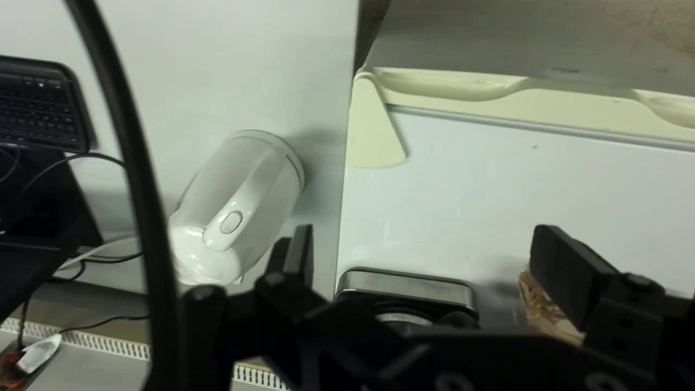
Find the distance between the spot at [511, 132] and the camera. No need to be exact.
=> 0.46 m.
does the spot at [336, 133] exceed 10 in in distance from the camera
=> Yes.
